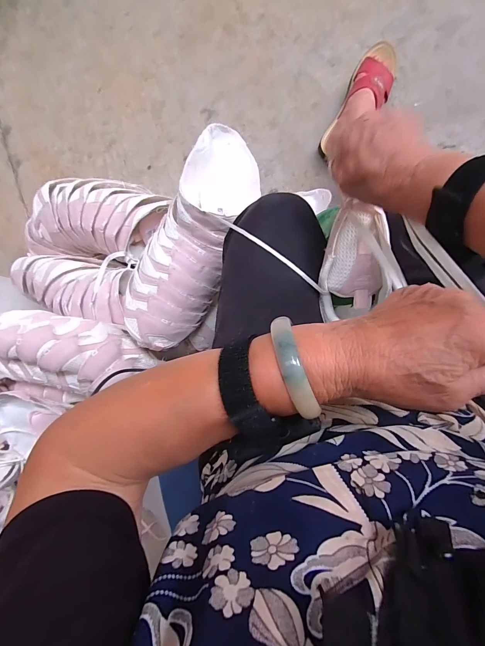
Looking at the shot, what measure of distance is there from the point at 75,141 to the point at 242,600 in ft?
3.116

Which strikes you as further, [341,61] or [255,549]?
[341,61]

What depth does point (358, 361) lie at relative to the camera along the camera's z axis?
16.8 centimetres

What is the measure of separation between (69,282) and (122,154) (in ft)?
1.175

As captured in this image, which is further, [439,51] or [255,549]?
[439,51]

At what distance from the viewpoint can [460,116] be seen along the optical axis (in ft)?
2.171

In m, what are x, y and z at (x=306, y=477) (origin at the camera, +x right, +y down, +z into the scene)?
(0.040, 0.097, 0.191)

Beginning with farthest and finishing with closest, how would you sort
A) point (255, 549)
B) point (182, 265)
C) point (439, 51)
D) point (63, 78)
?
1. point (63, 78)
2. point (439, 51)
3. point (182, 265)
4. point (255, 549)

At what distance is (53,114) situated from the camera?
764mm

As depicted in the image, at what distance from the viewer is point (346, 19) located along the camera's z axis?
680 mm

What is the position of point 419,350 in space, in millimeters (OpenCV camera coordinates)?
(94, 15, 162)

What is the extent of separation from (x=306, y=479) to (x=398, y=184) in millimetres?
231

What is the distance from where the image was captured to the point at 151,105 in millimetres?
731

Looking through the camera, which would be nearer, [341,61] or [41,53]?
[341,61]

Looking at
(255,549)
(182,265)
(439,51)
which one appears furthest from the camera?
(439,51)

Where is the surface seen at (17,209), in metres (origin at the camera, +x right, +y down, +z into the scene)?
(-0.585, -0.295, 0.797)

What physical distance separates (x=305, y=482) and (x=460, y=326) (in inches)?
4.95

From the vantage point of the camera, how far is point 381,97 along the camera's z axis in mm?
610

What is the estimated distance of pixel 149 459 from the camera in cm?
18.8

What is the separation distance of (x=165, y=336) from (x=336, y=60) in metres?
0.712

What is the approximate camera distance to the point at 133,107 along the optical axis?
0.733 meters

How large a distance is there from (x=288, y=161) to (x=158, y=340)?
0.510m

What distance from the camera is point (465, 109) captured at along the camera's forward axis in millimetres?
663
